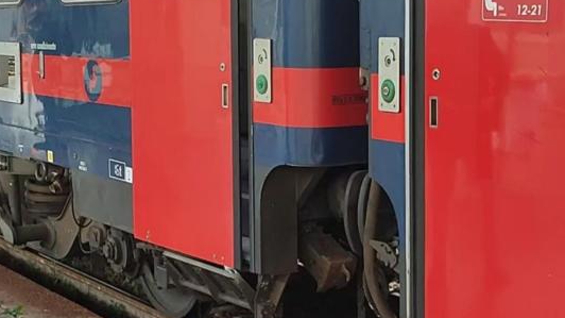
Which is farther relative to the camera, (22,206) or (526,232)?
(22,206)

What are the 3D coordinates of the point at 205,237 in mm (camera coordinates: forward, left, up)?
(4894, 353, -360)

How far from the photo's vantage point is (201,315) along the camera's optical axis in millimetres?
6177

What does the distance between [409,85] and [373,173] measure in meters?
0.39

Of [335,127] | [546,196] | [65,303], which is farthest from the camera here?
[65,303]

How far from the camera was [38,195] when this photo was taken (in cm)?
700

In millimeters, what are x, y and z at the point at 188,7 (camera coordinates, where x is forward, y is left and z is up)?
(4879, 431, 693)

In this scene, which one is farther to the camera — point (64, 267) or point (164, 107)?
point (64, 267)

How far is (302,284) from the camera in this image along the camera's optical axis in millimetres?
6195

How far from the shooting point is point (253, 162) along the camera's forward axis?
459cm

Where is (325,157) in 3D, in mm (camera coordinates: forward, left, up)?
(4386, -172, 5)

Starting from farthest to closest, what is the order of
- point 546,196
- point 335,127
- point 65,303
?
point 65,303 → point 335,127 → point 546,196

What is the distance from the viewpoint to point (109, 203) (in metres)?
5.65

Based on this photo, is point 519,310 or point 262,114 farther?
point 262,114

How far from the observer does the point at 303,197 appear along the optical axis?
15.2 ft

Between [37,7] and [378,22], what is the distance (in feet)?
9.62

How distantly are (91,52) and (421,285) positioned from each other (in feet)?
8.57

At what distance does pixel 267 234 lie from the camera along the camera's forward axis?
459 centimetres

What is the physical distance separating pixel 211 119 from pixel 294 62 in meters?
0.59

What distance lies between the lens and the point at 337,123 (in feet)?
14.5

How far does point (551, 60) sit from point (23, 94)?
397 centimetres

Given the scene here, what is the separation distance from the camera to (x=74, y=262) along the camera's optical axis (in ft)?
25.0

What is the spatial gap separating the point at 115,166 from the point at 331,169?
4.50 ft
